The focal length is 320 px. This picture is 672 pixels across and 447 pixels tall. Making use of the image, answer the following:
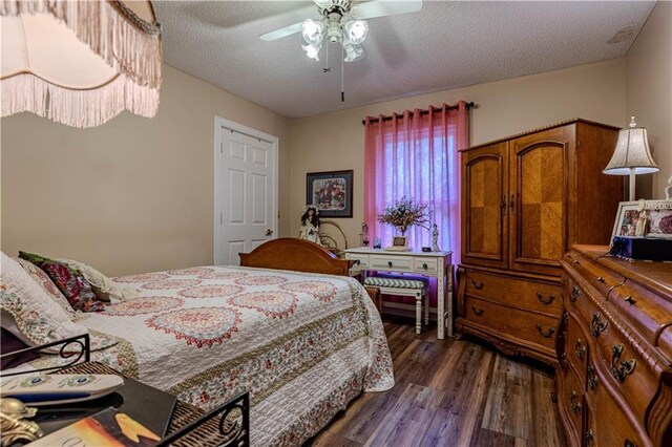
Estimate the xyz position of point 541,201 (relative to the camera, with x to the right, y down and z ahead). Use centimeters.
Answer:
(156, -16, 242)

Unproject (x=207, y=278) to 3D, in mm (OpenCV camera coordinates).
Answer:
(-925, 396, 2299)

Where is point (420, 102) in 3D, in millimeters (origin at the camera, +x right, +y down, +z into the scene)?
(976, -1400, 3691)

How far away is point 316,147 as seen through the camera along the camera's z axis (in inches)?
174

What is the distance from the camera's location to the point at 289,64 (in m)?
2.96

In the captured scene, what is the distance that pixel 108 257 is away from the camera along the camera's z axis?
2.59 meters

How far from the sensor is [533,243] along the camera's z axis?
2459 millimetres

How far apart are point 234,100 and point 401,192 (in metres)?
2.21

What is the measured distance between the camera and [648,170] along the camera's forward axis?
6.13 feet

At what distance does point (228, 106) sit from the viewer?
3.61 meters

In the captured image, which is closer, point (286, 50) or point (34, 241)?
point (34, 241)

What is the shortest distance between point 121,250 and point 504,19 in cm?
345

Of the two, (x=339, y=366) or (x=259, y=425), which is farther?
(x=339, y=366)

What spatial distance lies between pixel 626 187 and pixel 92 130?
4.07 m

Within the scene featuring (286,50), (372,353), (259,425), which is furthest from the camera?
(286,50)

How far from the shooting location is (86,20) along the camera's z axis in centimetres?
55

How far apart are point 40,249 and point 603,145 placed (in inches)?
159

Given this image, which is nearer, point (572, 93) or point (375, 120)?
point (572, 93)

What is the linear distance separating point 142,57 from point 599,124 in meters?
2.84

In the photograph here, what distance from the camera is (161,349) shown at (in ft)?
3.62

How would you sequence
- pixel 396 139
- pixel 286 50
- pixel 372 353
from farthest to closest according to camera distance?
pixel 396 139, pixel 286 50, pixel 372 353

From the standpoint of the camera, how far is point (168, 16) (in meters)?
2.27

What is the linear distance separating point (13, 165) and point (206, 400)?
6.93 feet
